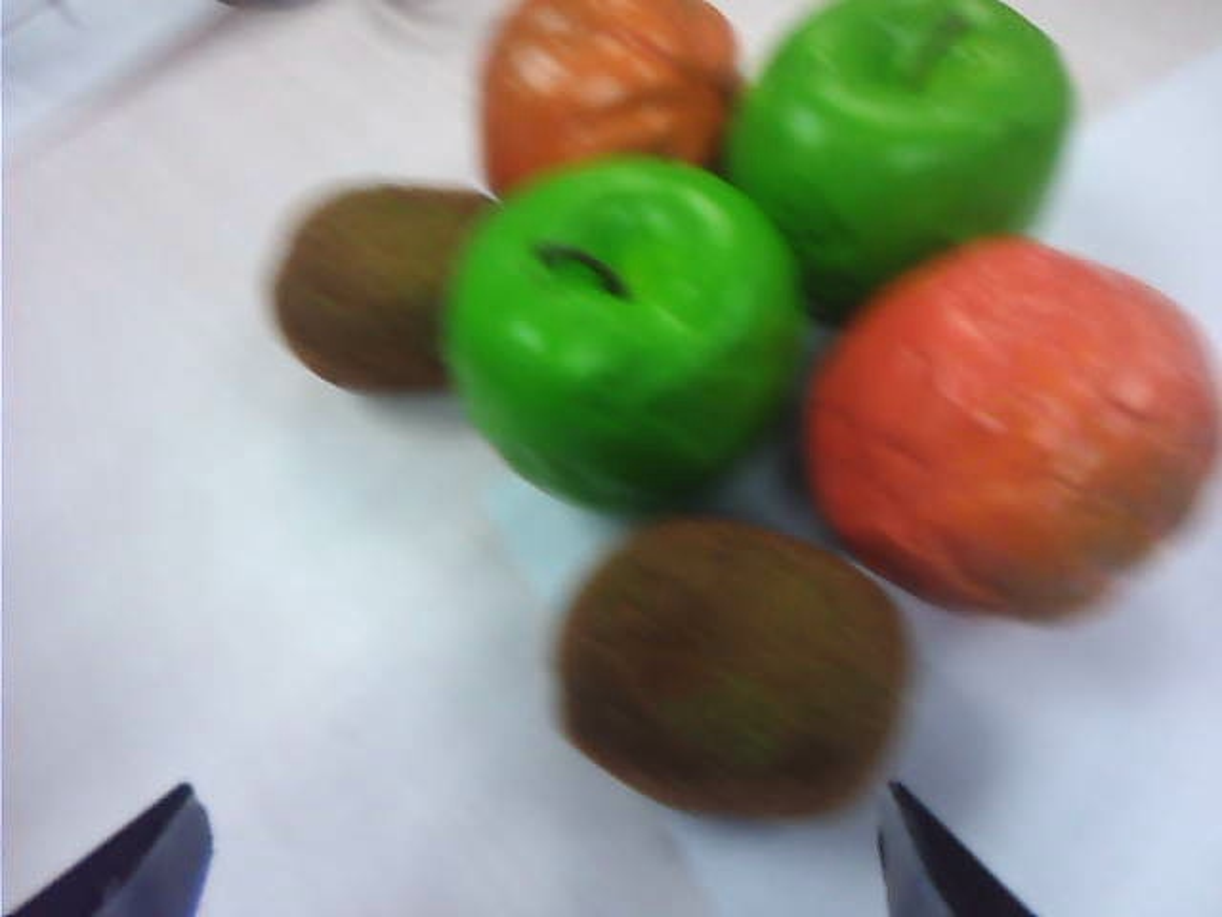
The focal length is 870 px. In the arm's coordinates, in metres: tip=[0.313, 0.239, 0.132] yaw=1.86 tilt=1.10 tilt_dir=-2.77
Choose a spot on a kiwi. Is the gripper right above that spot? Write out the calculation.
Kiwi: at (732, 660)
Going straight down, the gripper lands at: (662, 887)
Error right in the image ≈ 0.019 m
Error up in the image ≈ 0.031 m
Image right, in the arm's axes = (cos(yaw), sin(yaw)) = (cos(1.86), sin(1.86)) = (-0.285, 0.958)
Image up, in the arm's axes = (-sin(yaw), cos(yaw)) = (-0.958, -0.285)
Move = error right × image right + error up × image up = 0.019 × (-0.285, 0.958) + 0.031 × (-0.958, -0.285) = (-0.035, 0.009) m
Target = tip + move = (0.313, 0.239) + (-0.035, 0.009) = (0.278, 0.248) m
Distance to move = √((-0.035)² + 0.009²) = 0.036 m
Lined up (within 0.02 m)? 0.036 ≥ 0.02, so no
